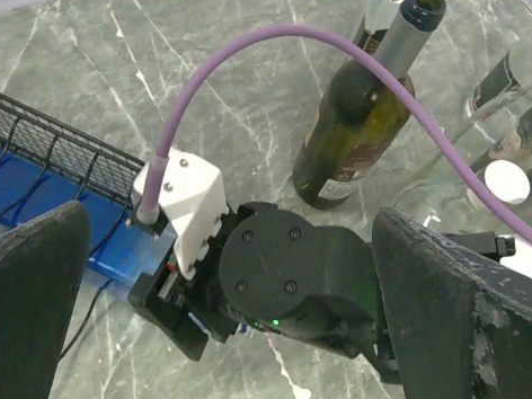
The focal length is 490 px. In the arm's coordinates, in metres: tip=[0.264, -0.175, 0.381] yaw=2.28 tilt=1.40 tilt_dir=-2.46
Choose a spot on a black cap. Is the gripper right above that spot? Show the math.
Black cap: pixel (425, 5)
Where the gripper would land: (195, 336)
Offset right in the image ≈ 0.133 m
Offset up in the image ≈ 0.185 m
Image right, in the arm's axes = (cos(yaw), sin(yaw)) = (cos(2.28), sin(2.28)) = (-0.651, 0.759)
Image up, in the arm's axes = (-sin(yaw), cos(yaw)) = (-0.759, -0.651)
Move = offset right * image right + offset up * image up = 0.133 * (-0.651, 0.759) + 0.185 * (-0.759, -0.651) = (-0.227, -0.019) m
New position = tip + move = (0.264, -0.175) + (-0.227, -0.019) = (0.037, -0.194) m
Distance to move = sqrt((-0.227)^2 + (-0.019)^2) = 0.228 m
Lined up (within 0.02 m)? 0.228 >= 0.02, so no
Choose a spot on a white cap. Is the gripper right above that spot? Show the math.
White cap: pixel (505, 177)
Where the gripper would land: (195, 336)
Offset right in the image ≈ 0.203 m
Offset up in the image ≈ 0.092 m
Image right, in the arm's axes = (cos(yaw), sin(yaw)) = (cos(2.28), sin(2.28)) = (-0.651, 0.759)
Image up, in the arm's axes = (-sin(yaw), cos(yaw)) = (-0.759, -0.651)
Move = offset right * image right + offset up * image up = 0.203 * (-0.651, 0.759) + 0.092 * (-0.759, -0.651) = (-0.202, 0.094) m
New position = tip + move = (0.264, -0.175) + (-0.202, 0.094) = (0.062, -0.081) m
Distance to move = sqrt((-0.202)^2 + 0.094^2) = 0.223 m
Lined up (within 0.02 m)? 0.223 >= 0.02, so no
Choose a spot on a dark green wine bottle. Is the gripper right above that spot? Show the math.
Dark green wine bottle: pixel (362, 115)
Where the gripper would land: (195, 336)
Offset right in the image ≈ 0.123 m
Offset up in the image ≈ 0.165 m
Image right, in the arm's axes = (cos(yaw), sin(yaw)) = (cos(2.28), sin(2.28)) = (-0.651, 0.759)
Image up, in the arm's axes = (-sin(yaw), cos(yaw)) = (-0.759, -0.651)
Move = offset right * image right + offset up * image up = 0.123 * (-0.651, 0.759) + 0.165 * (-0.759, -0.651) = (-0.205, -0.014) m
New position = tip + move = (0.264, -0.175) + (-0.205, -0.014) = (0.059, -0.189) m
Distance to move = sqrt((-0.205)^2 + (-0.014)^2) = 0.205 m
Lined up (within 0.02 m)? 0.205 >= 0.02, so no
